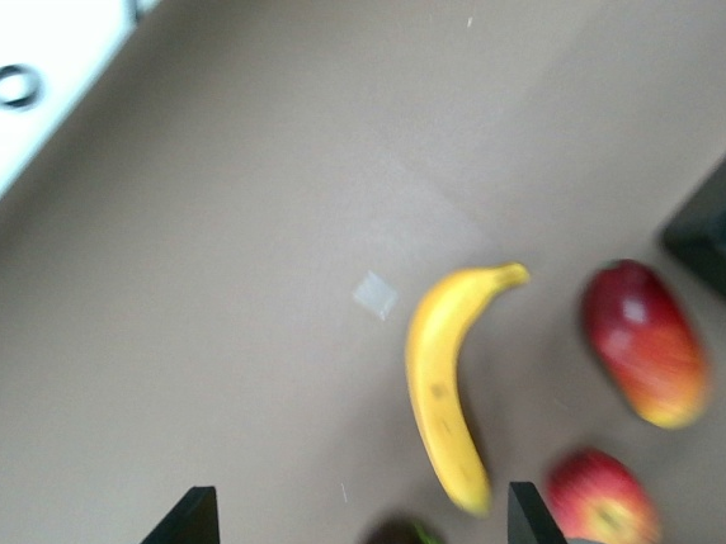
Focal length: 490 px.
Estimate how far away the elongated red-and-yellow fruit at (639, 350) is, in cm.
32.0
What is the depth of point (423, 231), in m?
0.381
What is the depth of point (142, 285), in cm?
40.1
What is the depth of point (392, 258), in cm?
38.4
